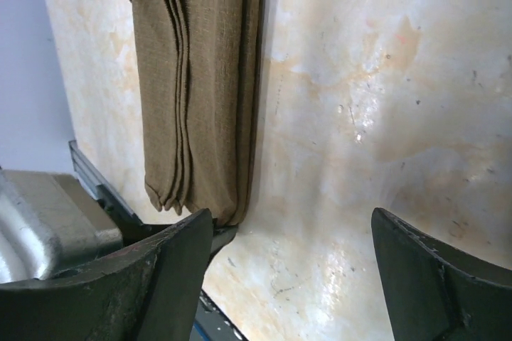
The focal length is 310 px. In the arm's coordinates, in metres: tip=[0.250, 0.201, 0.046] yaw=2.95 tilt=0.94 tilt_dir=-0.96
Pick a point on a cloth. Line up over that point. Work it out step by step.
Cloth: pixel (196, 35)
Going straight down, the gripper lands at: (337, 196)
Gap right in the image ≈ -0.120 m
Gap up in the image ≈ 0.095 m
Image right, in the arm's axes = (cos(yaw), sin(yaw)) = (cos(2.95), sin(2.95)) = (-0.982, 0.190)
Image up, in the arm's axes = (-sin(yaw), cos(yaw)) = (-0.190, -0.982)
Move = gap right × image right + gap up × image up = -0.120 × (-0.982, 0.190) + 0.095 × (-0.190, -0.982) = (0.100, -0.116) m
Goal = tip + move = (0.250, 0.201) + (0.100, -0.116) = (0.350, 0.085) m
Distance to move = √(0.100² + (-0.116)²) = 0.153 m
Already lined up (within 0.02 m)? 0.153 ≥ 0.02, so no
